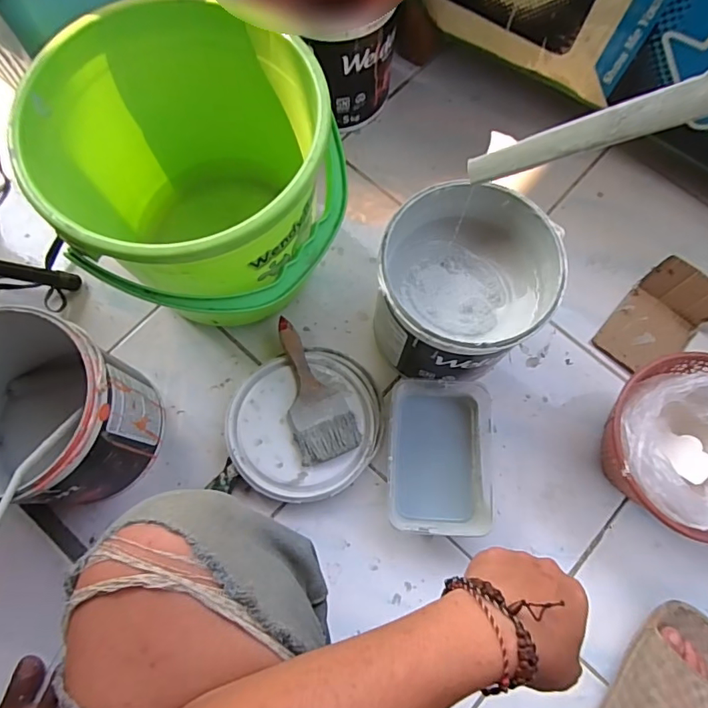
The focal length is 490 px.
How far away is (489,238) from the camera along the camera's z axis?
0.559 m

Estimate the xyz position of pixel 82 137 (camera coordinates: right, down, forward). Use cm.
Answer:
(-28.9, -23.0, 52.6)

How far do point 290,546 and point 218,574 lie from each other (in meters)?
0.059

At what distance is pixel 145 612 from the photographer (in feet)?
0.840

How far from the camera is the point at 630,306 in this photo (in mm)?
653

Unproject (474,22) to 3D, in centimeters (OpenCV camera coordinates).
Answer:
(16.4, -45.0, 67.4)

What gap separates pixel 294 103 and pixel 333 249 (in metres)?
0.197

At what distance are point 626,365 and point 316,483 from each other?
1.369 feet

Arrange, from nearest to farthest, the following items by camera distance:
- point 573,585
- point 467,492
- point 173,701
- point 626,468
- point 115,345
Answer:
point 173,701 < point 573,585 < point 626,468 < point 467,492 < point 115,345

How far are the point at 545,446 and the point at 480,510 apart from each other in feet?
0.402

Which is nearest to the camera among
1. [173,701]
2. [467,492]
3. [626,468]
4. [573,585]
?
[173,701]

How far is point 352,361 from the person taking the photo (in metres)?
0.622

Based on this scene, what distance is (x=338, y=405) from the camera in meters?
0.576

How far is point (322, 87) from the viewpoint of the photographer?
0.450 metres

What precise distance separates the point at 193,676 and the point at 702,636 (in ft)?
1.823

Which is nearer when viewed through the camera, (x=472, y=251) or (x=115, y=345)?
(x=472, y=251)

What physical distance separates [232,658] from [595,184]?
0.736 m

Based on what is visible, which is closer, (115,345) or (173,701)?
(173,701)

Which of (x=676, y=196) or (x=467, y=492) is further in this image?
(x=676, y=196)

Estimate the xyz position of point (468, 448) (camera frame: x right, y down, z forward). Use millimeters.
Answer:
(138, 114, 590)

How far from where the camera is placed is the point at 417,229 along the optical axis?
0.551m

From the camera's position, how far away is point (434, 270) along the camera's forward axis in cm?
54.4

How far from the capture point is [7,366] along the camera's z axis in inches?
21.40
